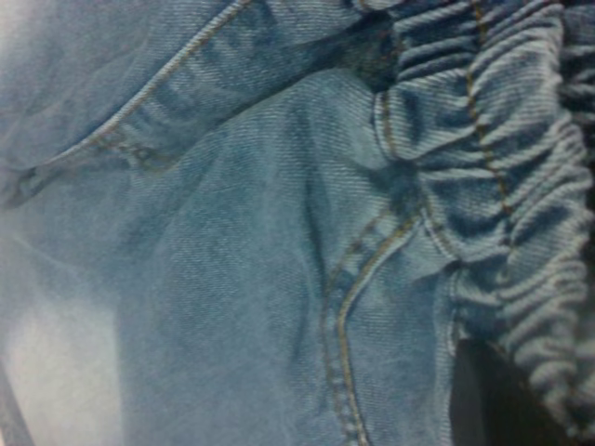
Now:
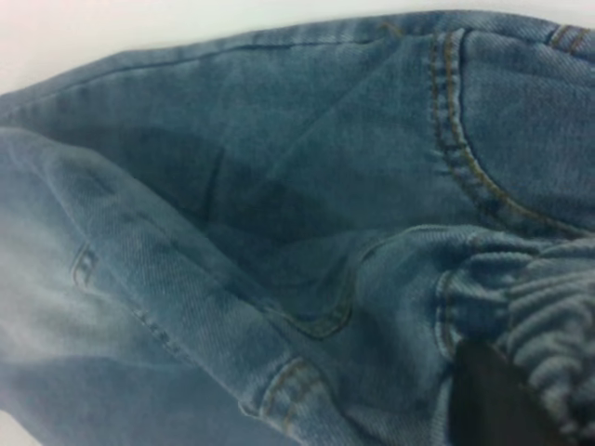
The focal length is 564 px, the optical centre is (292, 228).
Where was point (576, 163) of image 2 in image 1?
out of view
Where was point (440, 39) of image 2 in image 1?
out of view
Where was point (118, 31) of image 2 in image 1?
out of view
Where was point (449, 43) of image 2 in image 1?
out of view
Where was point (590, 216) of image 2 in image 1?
out of view
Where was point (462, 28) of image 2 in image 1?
out of view
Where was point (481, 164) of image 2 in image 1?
out of view
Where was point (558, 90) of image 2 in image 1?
out of view
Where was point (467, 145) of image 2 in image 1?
out of view
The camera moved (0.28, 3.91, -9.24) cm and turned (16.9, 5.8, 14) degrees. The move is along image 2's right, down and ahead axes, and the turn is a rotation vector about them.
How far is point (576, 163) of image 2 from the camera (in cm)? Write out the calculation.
Match in image 1: out of view, so can't triangulate
Depth ≈ 21.0 cm
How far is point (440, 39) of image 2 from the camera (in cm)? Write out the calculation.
Match in image 1: out of view, so can't triangulate
Depth ≈ 23.8 cm
